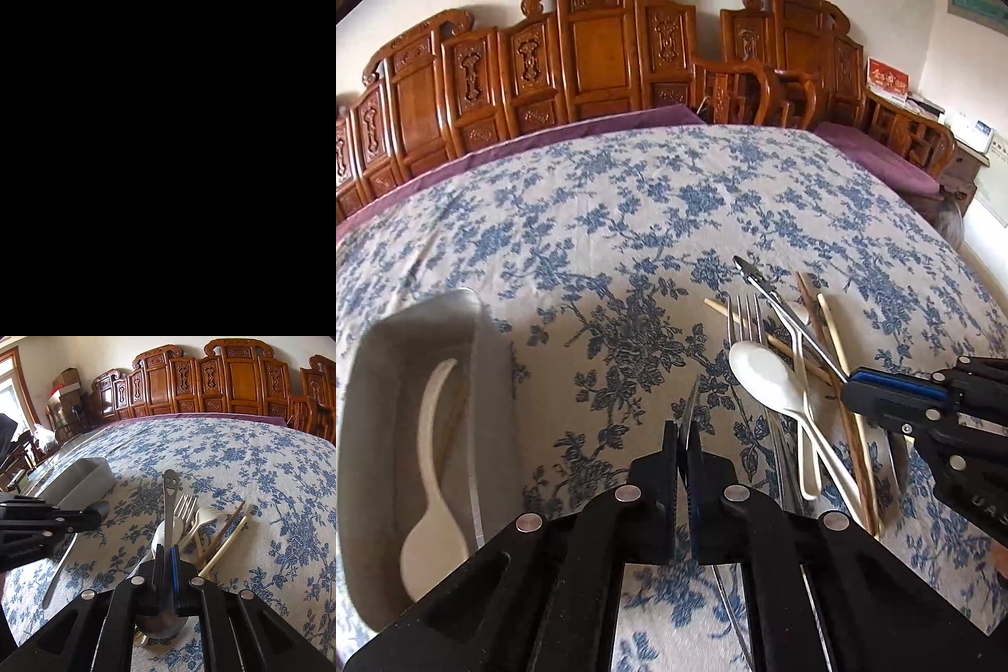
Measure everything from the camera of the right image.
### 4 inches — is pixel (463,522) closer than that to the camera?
No

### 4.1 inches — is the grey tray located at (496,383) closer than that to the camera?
No

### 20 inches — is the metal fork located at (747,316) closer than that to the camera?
Yes

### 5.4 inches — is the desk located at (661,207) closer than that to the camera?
No

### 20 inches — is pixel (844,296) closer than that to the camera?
Yes

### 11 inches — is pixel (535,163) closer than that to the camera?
No

